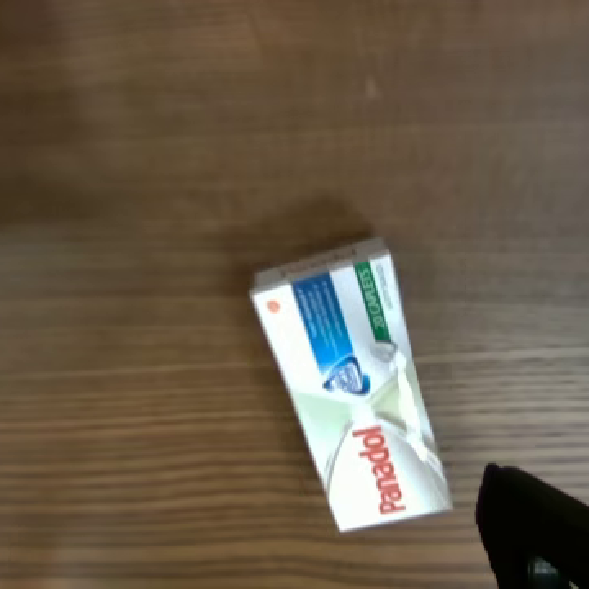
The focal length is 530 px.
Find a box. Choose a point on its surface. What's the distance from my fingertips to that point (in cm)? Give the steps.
Where the fingertips would meet: at (241, 487), depth ~ 9.5 cm
Box: at (329, 308), depth ~ 19.0 cm
Forward = object depth - fingertip depth = 19.0 - 9.5 = 9.5 cm
Right of the fingertips ~ 3.1 cm
Down from the fingertips ~ -2.9 cm
Straight-line distance = sqrt(forward**2 + right**2 + down**2) = sqrt(9.5**2 + 3.1**2 + (-2.9)**2) = 10.4 cm
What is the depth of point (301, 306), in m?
0.191
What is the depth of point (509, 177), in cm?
19.5
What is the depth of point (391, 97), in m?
0.187
